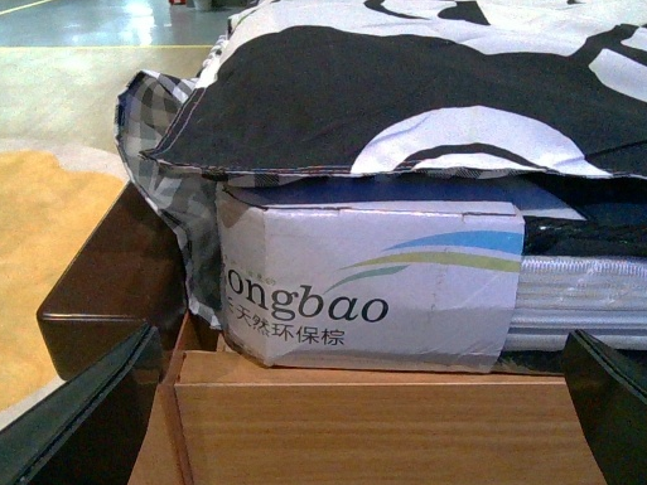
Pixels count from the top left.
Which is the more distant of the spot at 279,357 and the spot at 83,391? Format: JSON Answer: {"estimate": "spot at 279,357"}
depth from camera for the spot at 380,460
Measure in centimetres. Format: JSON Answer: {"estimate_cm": 26}
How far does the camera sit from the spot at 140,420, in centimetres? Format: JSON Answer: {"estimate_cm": 9}
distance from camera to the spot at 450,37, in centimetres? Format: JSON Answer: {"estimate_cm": 28}
